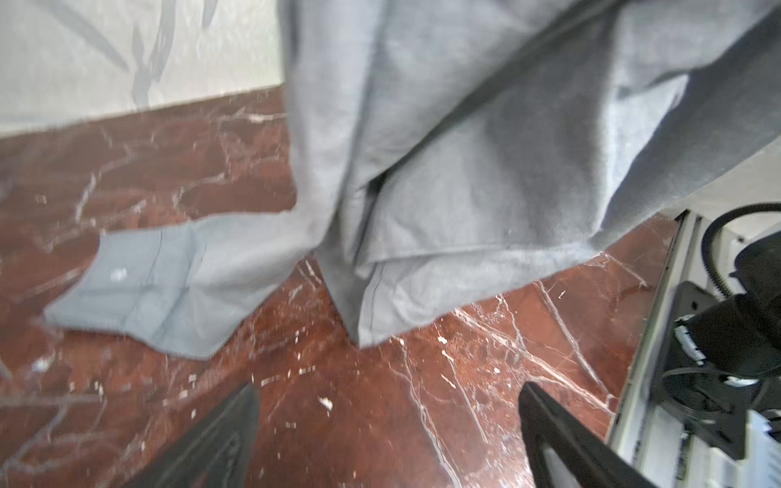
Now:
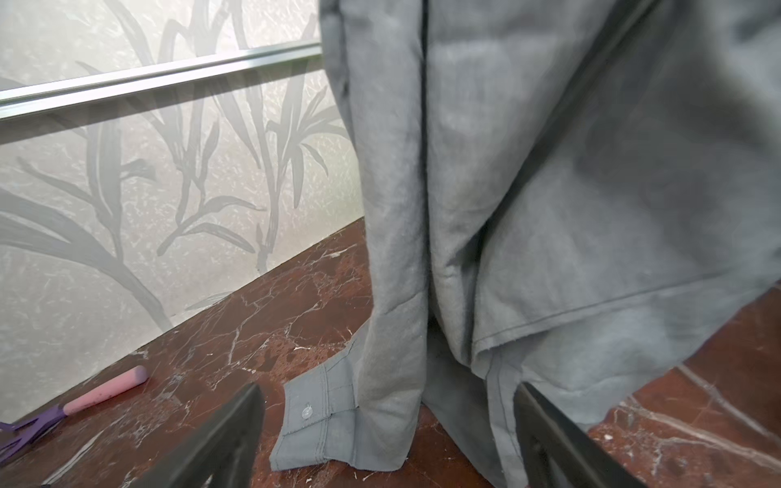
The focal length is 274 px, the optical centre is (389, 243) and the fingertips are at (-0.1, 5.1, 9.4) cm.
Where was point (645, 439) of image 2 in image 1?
[522, 375]
